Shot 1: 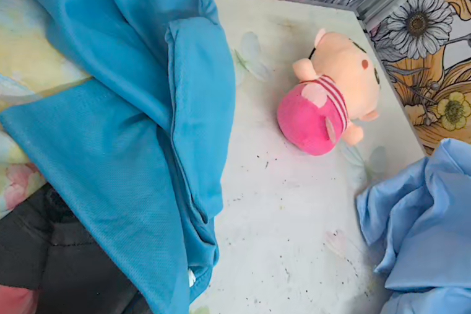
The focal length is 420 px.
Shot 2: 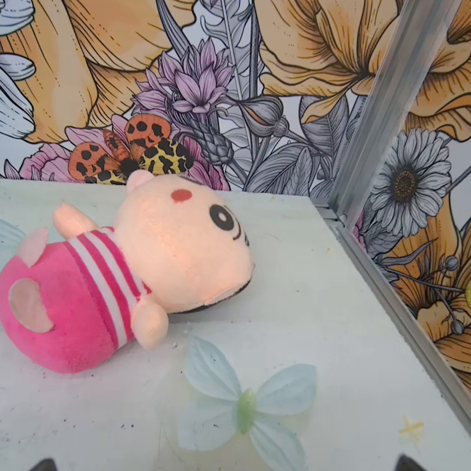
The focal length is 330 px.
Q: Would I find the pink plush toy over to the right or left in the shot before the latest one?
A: Right.
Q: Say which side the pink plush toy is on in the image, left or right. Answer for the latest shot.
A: Left.
